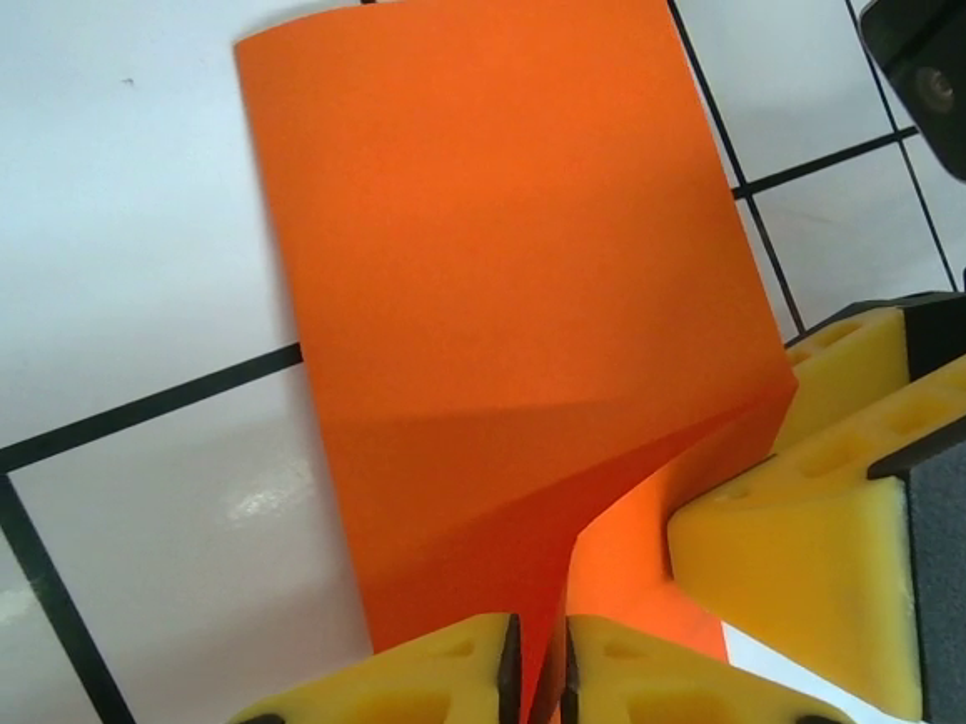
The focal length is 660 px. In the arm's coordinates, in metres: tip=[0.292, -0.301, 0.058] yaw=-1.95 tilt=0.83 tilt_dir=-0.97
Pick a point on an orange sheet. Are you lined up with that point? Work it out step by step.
Orange sheet: pixel (528, 296)
Where the gripper would land if it went straight down: (422, 613)
Gap right in the image ≈ 0.018 m
Gap up in the image ≈ 0.066 m
Image right, in the arm's axes = (cos(yaw), sin(yaw)) = (cos(-1.95), sin(-1.95)) = (-0.370, -0.929)
Image up, in the arm's axes = (-sin(yaw), cos(yaw)) = (0.929, -0.370)
Move = gap right × image right + gap up × image up = 0.018 × (-0.370, -0.929) + 0.066 × (0.929, -0.370) = (0.055, -0.041) m
Target = tip + move = (0.292, -0.301) + (0.055, -0.041) = (0.347, -0.342) m
Distance to move = √(0.055² + (-0.041)²) = 0.069 m
Lined up (within 0.02 m)? 0.069 ≥ 0.02, so no
